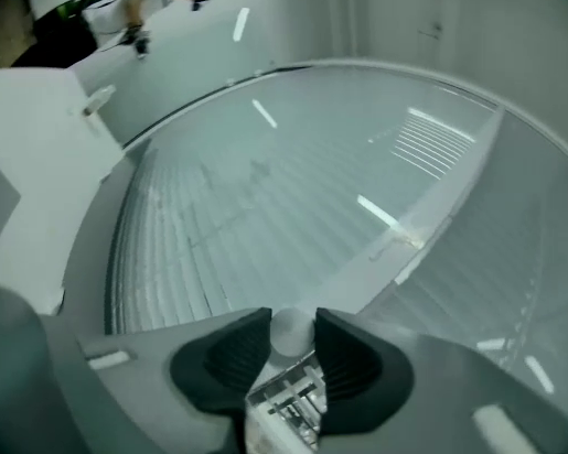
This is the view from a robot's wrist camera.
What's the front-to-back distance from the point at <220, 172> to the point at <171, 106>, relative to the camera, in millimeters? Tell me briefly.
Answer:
I'd say 1015mm.
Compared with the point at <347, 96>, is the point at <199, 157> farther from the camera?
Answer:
no
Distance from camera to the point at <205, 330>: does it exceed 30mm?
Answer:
yes
